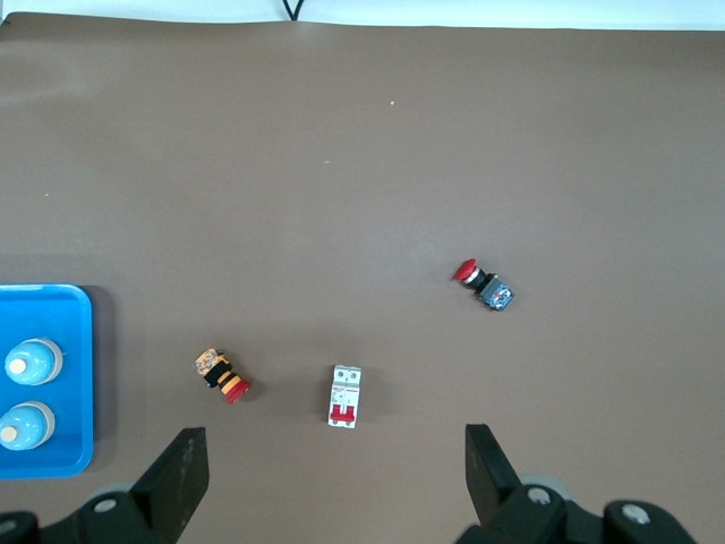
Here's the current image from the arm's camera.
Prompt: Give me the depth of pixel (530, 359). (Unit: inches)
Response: It's about 24.7 inches away.

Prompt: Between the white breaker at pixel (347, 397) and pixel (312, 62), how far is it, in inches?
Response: 18.6 inches

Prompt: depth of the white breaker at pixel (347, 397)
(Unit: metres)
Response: I'd say 0.561 metres.

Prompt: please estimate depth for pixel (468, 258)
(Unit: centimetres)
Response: Around 62.9 centimetres.

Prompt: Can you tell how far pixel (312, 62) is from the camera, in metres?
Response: Depth: 0.632 metres.

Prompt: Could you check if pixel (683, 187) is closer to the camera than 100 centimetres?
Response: yes

